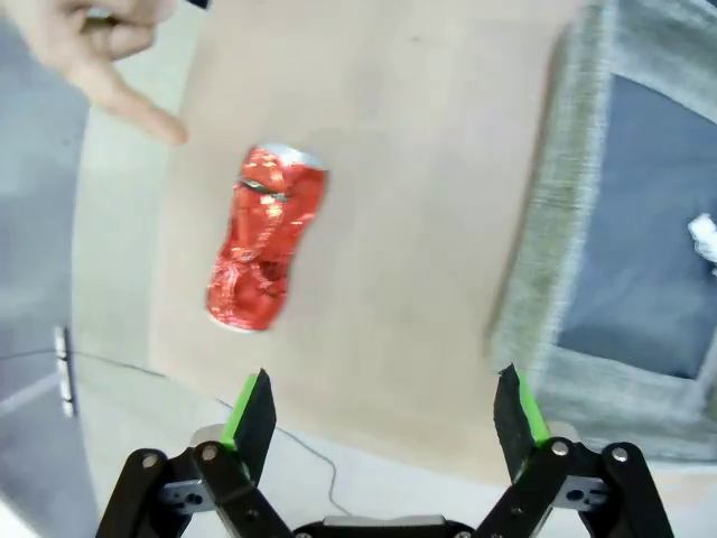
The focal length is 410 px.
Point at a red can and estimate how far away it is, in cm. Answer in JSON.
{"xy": [267, 252], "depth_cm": 25.8}
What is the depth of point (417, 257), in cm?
28.0
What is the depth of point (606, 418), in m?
0.245
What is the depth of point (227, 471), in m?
0.088
